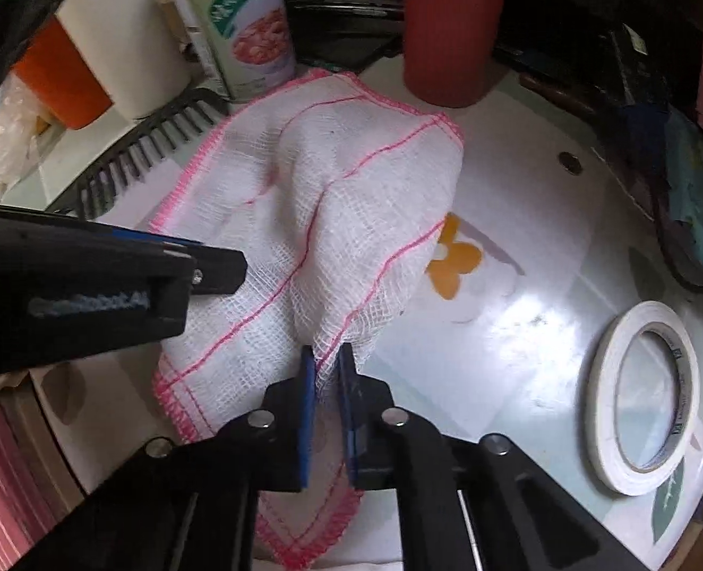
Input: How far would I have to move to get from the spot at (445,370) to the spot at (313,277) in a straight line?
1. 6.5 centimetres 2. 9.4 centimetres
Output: 1. 6.5 centimetres
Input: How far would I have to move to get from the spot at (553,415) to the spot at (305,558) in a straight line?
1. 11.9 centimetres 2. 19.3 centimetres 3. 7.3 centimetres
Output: 1. 11.9 centimetres
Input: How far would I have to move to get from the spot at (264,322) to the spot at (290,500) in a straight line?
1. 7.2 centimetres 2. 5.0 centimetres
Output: 1. 7.2 centimetres
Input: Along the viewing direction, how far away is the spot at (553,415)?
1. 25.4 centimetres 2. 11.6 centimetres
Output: 2. 11.6 centimetres
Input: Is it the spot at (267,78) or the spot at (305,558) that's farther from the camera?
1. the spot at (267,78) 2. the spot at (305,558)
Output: 1. the spot at (267,78)
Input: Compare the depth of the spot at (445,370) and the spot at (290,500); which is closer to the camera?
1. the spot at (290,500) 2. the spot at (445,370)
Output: 1. the spot at (290,500)
